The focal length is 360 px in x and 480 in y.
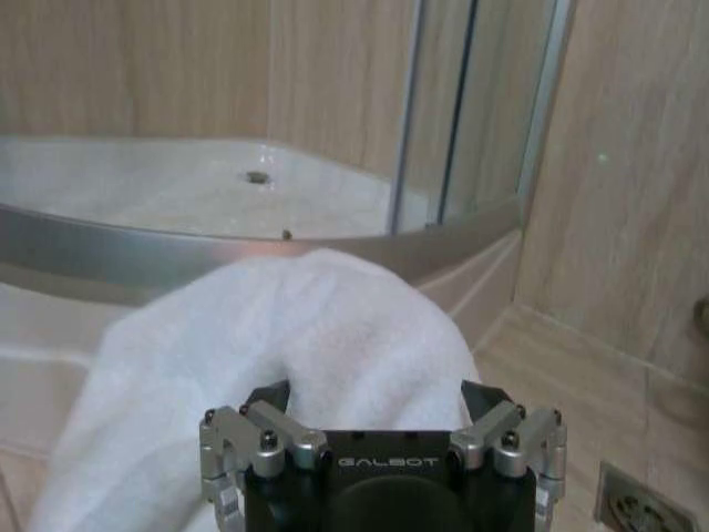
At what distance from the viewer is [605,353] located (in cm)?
64.2

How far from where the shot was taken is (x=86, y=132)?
0.798 metres

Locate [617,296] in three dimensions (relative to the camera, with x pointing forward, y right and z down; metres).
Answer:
(0.647, 0.472, 0.040)

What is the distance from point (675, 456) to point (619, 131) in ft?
1.279

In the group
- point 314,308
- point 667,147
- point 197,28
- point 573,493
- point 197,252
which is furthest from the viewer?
point 197,28

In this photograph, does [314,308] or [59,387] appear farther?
[59,387]

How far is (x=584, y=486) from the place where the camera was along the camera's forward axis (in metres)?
0.409

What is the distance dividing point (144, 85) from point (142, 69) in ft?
0.092

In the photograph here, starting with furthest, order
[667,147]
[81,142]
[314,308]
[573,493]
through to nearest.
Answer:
[81,142], [667,147], [573,493], [314,308]

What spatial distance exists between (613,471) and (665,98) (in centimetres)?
45.0

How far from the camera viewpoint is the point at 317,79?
38.13 inches

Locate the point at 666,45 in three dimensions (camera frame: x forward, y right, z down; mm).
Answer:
(562, 483, -259)

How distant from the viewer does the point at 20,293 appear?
13.14 inches

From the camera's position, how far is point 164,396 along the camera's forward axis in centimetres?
24.5

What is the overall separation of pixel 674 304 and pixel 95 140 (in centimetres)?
117.4

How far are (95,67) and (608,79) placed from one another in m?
1.021

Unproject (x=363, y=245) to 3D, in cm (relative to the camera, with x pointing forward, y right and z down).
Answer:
(37.3, 0.6, -1.7)

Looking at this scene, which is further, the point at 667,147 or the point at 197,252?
the point at 667,147

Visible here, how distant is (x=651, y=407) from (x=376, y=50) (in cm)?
74.8

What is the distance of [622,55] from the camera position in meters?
0.596

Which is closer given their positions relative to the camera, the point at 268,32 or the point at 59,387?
the point at 59,387

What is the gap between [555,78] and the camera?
0.646 meters

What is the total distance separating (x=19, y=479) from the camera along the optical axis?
0.351 metres
